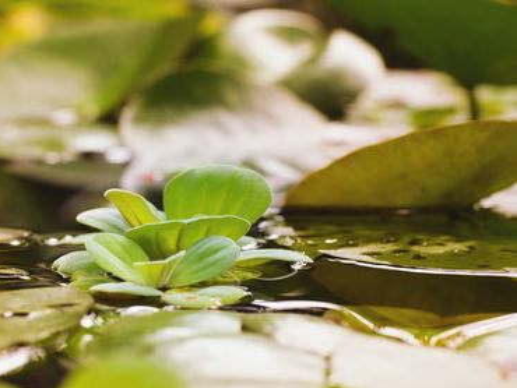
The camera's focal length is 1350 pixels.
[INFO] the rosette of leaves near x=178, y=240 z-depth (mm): 454
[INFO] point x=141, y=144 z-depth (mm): 798
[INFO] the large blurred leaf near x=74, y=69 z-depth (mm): 1067
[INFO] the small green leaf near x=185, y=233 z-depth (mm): 448
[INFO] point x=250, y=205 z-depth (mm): 470
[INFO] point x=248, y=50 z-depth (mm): 1038
